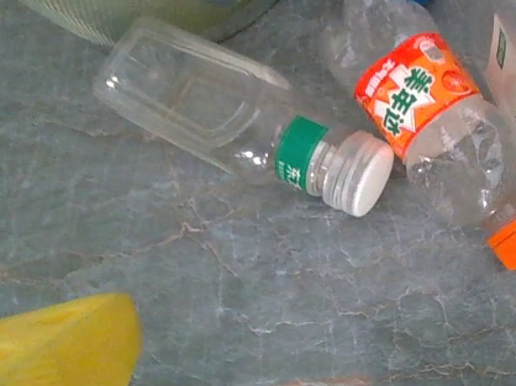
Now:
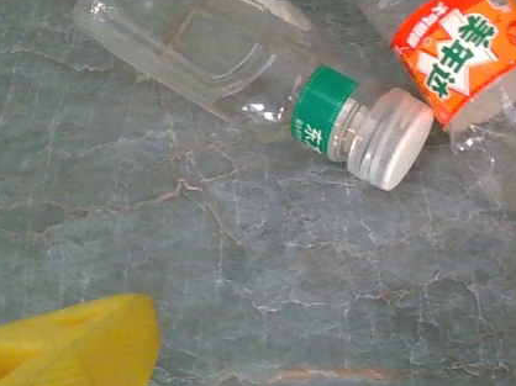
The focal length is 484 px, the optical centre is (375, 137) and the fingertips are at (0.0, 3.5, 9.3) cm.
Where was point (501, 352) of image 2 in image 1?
[467, 352]
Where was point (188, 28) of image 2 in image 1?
[187, 94]
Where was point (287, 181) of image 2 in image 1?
[276, 218]
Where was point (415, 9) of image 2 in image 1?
[370, 66]
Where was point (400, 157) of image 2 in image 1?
[365, 186]
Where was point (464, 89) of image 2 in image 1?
[411, 127]
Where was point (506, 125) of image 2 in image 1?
[447, 153]
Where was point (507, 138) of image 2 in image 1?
[449, 164]
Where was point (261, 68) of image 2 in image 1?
[248, 121]
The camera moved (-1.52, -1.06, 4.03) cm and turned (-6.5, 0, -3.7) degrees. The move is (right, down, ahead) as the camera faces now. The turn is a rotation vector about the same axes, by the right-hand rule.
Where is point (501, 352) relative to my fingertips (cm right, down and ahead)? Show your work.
Same point in image 1: (467, 352)
Lens distortion: small
With the camera's turn undone = (467, 352) rotated by (6.5, 0, 3.7) degrees = (451, 294)
Parallax in y = 294 − 352 = -58 px
Pixels from centre = 294 − 137 = 157 px
Depth = (focal length × move down − pixels from centre × move ahead) ÷ parallax = (484 × (-1.06) − 157 × 4.03) ÷ (-58) = (-513.04 − 632.71) ÷ (-58) = -1145.75 ÷ (-58) = 19.8 cm
Right of the camera = (x − centre x) × depth ÷ focal length = (501 − 375) × 19.8 ÷ 484 = 5.2 cm
Down from the camera = (y − centre y) × depth ÷ focal length = (352 − 137) × 19.8 ÷ 484 = 8.8 cm
From the fingertips = (right, down, depth) − fingertips = (5.2, 8.8, 19.8) − (0.0, 3.5, 9.3) = (5.2, 5.3, 10.5) cm
Would closing now pinch that exact spot? no
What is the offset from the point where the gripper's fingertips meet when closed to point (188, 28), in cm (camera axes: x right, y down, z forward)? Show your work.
Same point in image 1: (187, 94)
Lens distortion: small
With the camera's turn undone = (187, 94) rotated by (6.5, 0, 3.7) degrees = (189, 26)
Parallax in y = 26 − 28 = -2 px, too small to triangulate
Estimated depth ≈ 20.7 cm
Right of the camera = (x − centre x) × depth ÷ focal length = (188 − 375) × 20.7 ÷ 484 = -8.0 cm
Down from the camera = (y − centre y) × depth ÷ focal length = (28 − 137) × 20.7 ÷ 484 = -4.7 cm
From the fingertips = (right, down, depth) − fingertips = (-8.0, -4.7, 20.7) − (0.0, 3.5, 9.3) = (-8.0, -8.2, 11.4) cm
Would closing now pinch that exact spot? no
